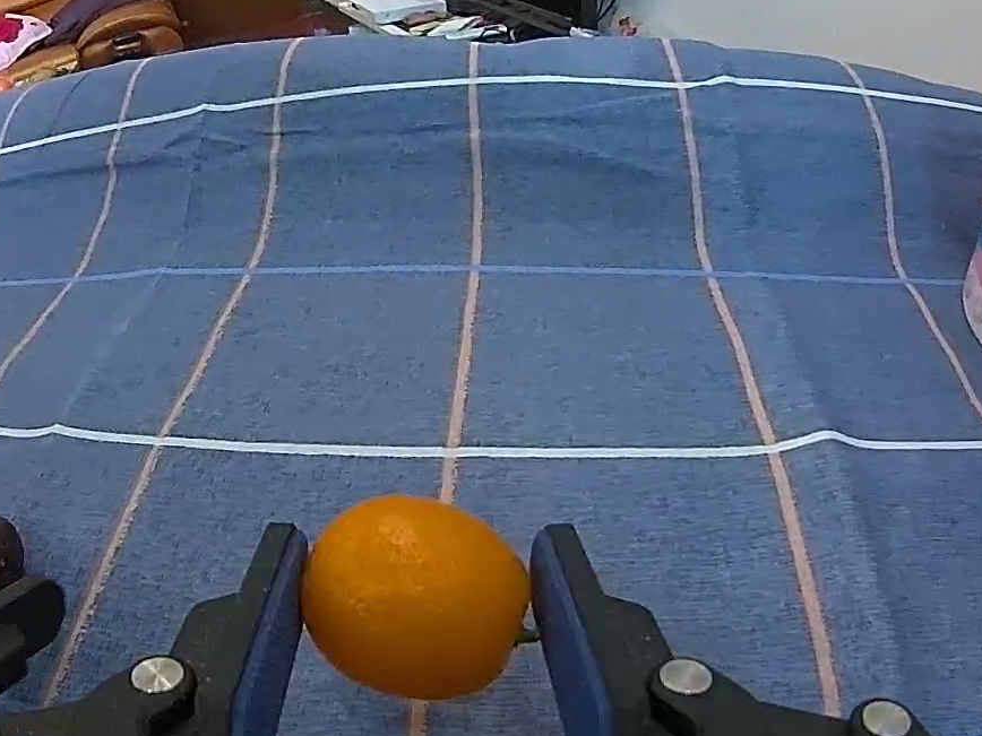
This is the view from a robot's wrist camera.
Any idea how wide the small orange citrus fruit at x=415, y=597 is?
3.6 cm.
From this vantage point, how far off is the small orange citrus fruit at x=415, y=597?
10.3 cm.
